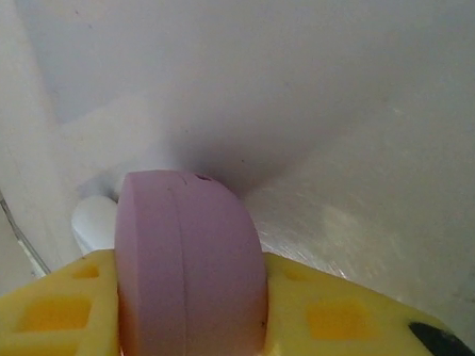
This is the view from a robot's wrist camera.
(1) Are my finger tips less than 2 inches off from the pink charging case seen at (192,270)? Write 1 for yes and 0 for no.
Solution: 1
